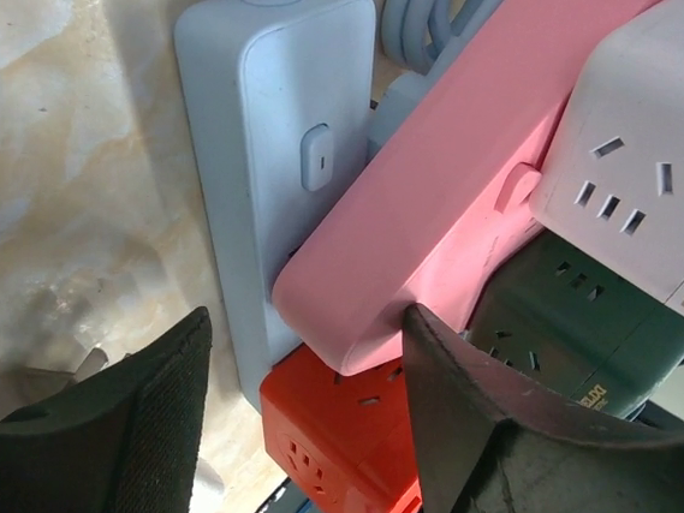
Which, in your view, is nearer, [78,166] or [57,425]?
[57,425]

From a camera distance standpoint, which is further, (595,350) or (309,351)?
(309,351)

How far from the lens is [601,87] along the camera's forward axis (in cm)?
11.6

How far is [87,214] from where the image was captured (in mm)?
123

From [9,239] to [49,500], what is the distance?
79mm

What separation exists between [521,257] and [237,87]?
110 millimetres

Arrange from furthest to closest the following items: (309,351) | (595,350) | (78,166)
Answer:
(309,351)
(595,350)
(78,166)

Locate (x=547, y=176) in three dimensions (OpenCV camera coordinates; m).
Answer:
(0.053, -0.021, 0.137)

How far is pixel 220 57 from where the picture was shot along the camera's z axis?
10.7 cm

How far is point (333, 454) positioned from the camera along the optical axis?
0.533 feet

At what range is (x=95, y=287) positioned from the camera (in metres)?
0.138

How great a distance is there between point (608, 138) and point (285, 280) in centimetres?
8.7

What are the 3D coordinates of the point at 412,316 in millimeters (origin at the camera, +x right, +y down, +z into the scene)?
(18, 15, 135)

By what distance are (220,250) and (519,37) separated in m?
0.102

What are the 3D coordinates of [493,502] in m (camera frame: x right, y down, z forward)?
(0.023, 0.037, 0.080)

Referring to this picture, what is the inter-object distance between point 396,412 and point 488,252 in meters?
0.060

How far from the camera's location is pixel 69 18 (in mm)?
98

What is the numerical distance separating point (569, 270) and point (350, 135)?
0.082 meters

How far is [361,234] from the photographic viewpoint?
13.8 centimetres

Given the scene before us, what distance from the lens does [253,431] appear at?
0.262 m

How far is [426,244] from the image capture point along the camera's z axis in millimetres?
130

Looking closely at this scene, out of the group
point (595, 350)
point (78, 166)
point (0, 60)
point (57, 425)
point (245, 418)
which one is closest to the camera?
point (57, 425)

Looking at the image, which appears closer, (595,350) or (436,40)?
(595,350)
